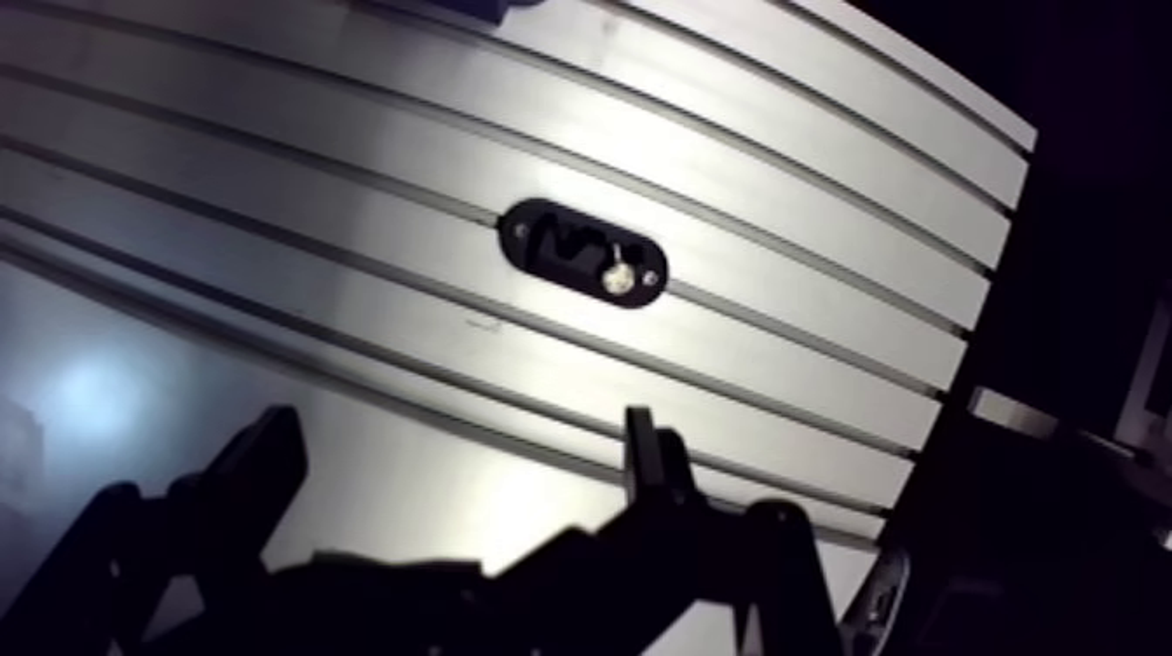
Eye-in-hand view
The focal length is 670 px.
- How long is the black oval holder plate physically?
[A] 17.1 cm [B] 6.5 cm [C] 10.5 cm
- [C]
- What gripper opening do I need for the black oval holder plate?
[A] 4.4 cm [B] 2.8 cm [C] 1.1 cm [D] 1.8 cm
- [A]
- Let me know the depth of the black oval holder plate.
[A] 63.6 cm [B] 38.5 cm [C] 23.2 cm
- [B]
